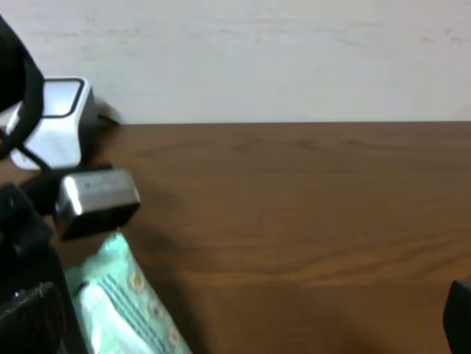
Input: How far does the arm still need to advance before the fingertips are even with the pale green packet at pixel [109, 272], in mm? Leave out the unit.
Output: 60
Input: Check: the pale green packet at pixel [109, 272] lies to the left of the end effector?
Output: Yes.
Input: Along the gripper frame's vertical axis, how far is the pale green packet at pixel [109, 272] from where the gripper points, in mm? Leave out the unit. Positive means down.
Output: 34
